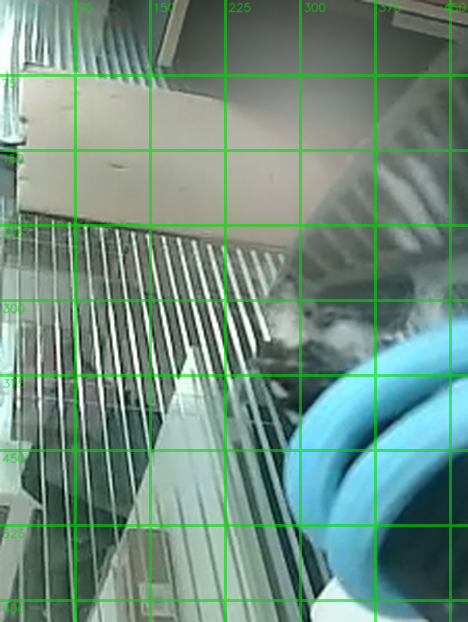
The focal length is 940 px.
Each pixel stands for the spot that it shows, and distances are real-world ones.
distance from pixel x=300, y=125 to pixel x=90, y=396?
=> 0.85m
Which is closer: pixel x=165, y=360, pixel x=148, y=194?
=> Pixel x=165, y=360
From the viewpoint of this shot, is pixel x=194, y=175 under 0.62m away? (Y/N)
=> N
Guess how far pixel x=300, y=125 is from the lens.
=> 1.73m
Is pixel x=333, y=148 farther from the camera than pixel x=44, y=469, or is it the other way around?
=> Pixel x=333, y=148
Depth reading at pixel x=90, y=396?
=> 1.05m
